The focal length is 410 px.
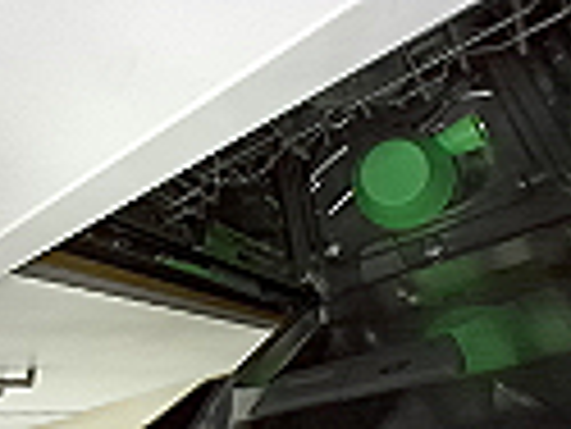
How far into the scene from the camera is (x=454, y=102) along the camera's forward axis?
652mm

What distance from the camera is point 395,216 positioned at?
0.648 meters

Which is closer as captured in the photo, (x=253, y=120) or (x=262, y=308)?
(x=253, y=120)

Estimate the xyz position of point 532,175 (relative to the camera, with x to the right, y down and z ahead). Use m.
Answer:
(0.356, -0.056, 0.583)

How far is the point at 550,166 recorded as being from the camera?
1.870 ft

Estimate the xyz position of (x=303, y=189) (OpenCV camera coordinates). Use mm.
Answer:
(36, -48, 790)

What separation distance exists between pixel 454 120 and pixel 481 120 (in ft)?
0.133

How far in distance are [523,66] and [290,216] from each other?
1.465 ft

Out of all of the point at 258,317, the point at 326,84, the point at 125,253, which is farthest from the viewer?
the point at 258,317

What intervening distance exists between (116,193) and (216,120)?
0.085 metres

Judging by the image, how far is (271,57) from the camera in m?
0.172

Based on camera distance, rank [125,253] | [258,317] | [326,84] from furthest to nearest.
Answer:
[258,317], [125,253], [326,84]

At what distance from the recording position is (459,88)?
0.648 meters

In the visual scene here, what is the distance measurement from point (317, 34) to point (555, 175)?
1.777ft

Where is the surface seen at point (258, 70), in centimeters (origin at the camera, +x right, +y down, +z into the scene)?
(-1.2, -6.2, 17.7)

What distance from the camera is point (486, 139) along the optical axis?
24.79 inches

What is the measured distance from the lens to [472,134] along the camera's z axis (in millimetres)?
613

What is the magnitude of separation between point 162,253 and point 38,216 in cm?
38.6

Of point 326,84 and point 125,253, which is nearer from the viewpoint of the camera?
point 326,84

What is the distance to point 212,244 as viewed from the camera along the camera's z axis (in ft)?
2.424

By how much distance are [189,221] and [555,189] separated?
545 millimetres

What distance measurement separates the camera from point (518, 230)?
569mm
